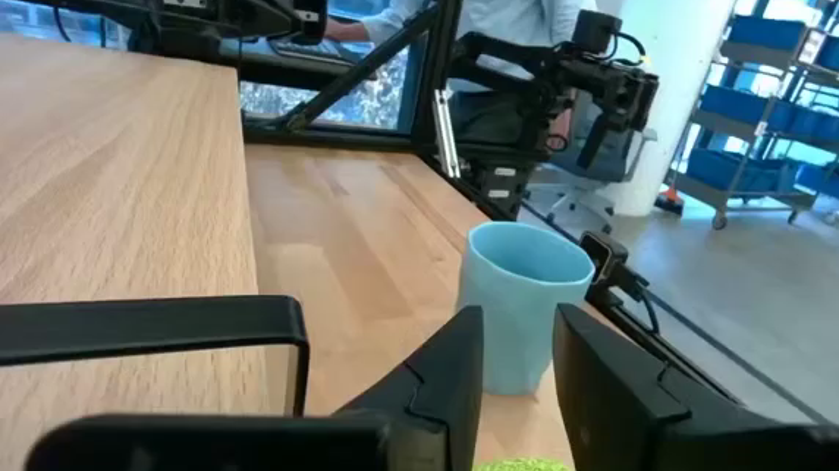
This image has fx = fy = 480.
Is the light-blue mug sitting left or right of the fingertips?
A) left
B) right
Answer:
B) right
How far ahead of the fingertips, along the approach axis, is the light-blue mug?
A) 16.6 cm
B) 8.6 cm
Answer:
A) 16.6 cm
